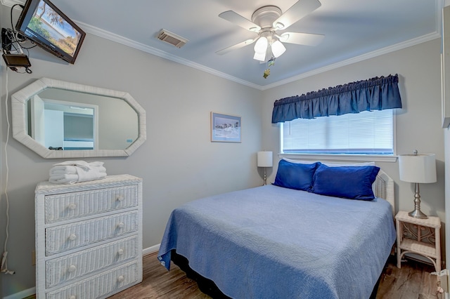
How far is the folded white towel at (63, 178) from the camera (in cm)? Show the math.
Edge pixels: (48, 179), (78, 178)
Actual size ≈ 23.8 cm
Apparent size = √((78 - 48)² + (179 - 178)²) = 30 px
Focal length ≈ 200 px
Distance from the camera = focal length · actual size / apparent size = 200 · 23.8 / 30 = 158.7 cm
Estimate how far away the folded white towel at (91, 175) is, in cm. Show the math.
Edge pixels: (77, 175), (106, 172)
Actual size ≈ 24.5 cm
Apparent size = √((106 - 77)² + (175 - 172)²) = 29 px
Distance from the camera = focal length · actual size / apparent size = 200 · 24.5 / 29 = 169.0 cm
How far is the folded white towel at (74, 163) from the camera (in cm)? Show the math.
Edge pixels: (54, 164), (90, 168)
Actual size ≈ 30.8 cm
Apparent size = √((90 - 54)² + (168 - 164)²) = 36 px
Distance from the camera = focal length · actual size / apparent size = 200 · 30.8 / 36 = 171.1 cm
